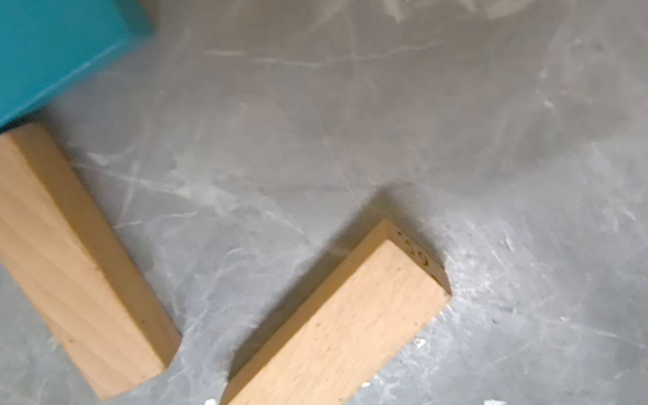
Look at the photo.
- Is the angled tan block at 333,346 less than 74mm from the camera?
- no
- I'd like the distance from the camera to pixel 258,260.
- Roughly 156mm.
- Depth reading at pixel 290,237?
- It's 153mm away.
